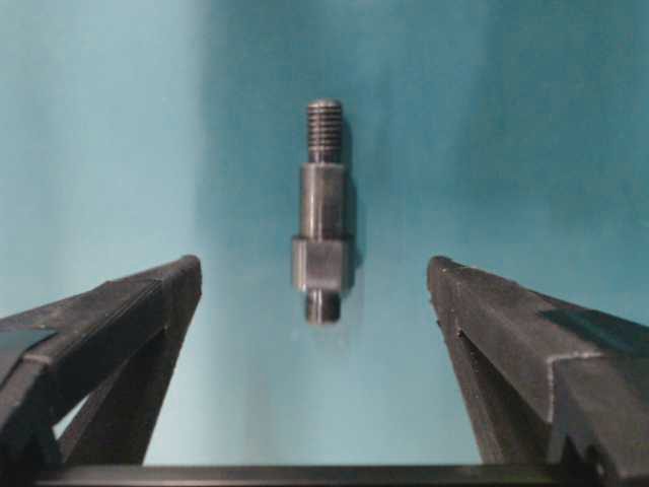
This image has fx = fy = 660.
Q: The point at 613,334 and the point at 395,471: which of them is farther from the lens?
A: point at 613,334
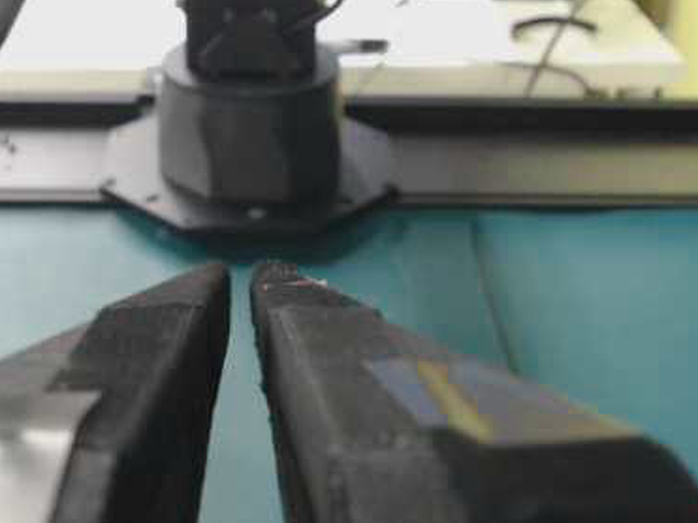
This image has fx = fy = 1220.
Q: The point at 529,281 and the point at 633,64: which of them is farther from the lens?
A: point at 633,64
